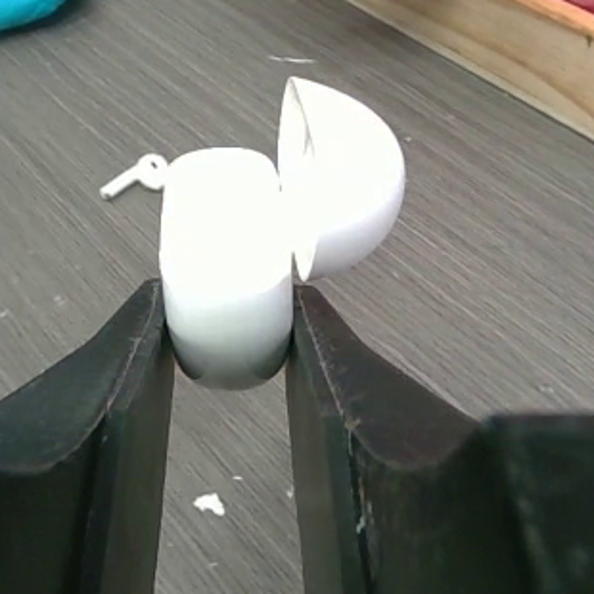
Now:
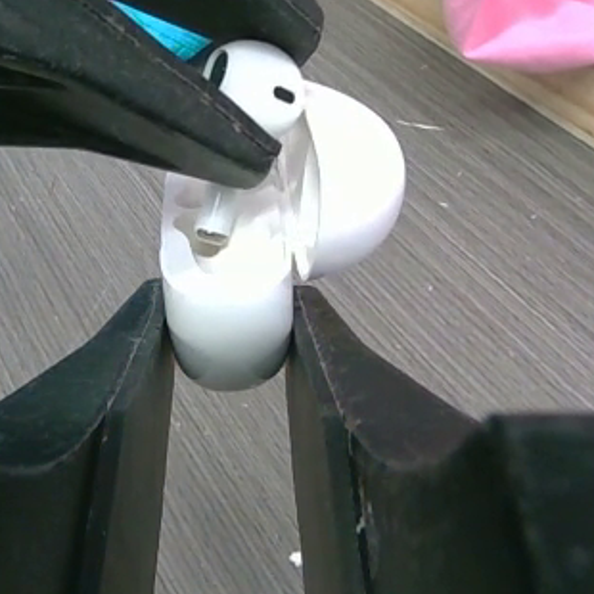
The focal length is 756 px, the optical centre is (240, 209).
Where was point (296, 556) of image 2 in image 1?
[200, 501]
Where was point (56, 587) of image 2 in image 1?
on the gripper
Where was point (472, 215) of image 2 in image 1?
hidden
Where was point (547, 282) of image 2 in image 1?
[425, 201]
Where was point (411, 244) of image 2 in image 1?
hidden
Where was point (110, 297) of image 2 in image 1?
out of view
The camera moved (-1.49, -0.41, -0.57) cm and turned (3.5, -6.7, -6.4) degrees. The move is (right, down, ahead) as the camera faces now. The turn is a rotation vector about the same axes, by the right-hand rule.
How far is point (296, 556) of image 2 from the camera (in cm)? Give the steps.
In image 1: (200, 501)
Lens distortion: small
Without the rotation = (200, 501) rotated by (-3.5, 6.7, 6.4) degrees = (253, 553)
Disparity in x = 253 - 296 = -43 px
Pixels from centre = 253 - 240 = 13 px
Depth = (focal length × move right - pixels from centre × move ahead) / disparity = (756 × (-1.49) - 13 × (-0.57)) / (-43) = (-1126.44 - (-7.41)) / (-43) = -1119.03 / (-43) = 26.0 cm
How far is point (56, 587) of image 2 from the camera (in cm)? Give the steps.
In image 1: it moves with the camera, so can't triangulate
Estimated depth ≈ 6.1 cm
